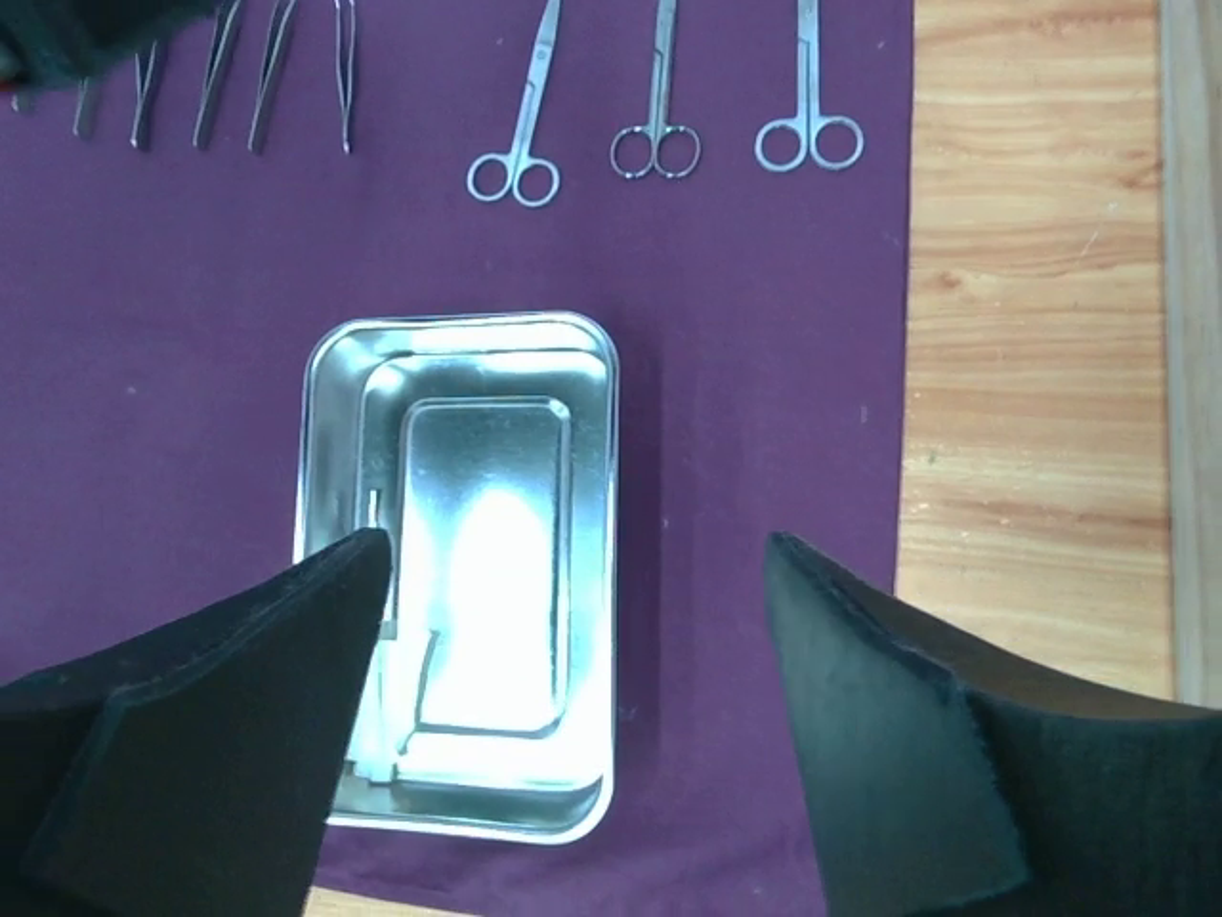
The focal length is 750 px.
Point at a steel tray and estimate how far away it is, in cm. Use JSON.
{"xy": [461, 434], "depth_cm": 39.9}
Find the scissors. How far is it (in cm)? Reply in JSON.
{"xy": [808, 123], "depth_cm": 38.4}
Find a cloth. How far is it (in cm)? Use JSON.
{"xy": [176, 277], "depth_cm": 44.1}
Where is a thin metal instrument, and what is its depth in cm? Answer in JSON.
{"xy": [659, 128], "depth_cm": 39.8}
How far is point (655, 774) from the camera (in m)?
0.35
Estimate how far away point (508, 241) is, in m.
0.41
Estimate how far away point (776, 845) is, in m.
0.34
